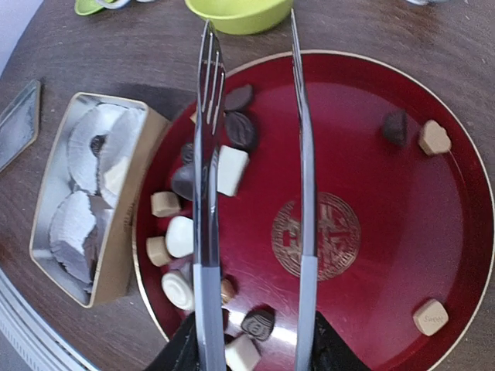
[request] Would turning the camera left swing it toward or away from the red plate @ (406, 216)?
[reply] away from
[request] If only the left half of the picture were kept, would the part of the red plate @ (406, 216) be cropped out?
[reply] yes
